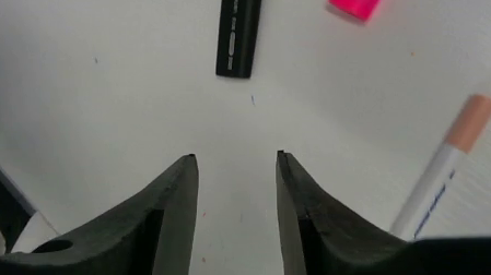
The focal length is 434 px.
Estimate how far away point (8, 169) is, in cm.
36.5
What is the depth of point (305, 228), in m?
0.085
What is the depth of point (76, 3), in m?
0.340
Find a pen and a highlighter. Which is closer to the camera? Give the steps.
Pen: at (440, 169), depth ≈ 22.6 cm
Highlighter: at (239, 17), depth ≈ 26.9 cm
Comparison: 22.6 < 26.9
Answer: pen
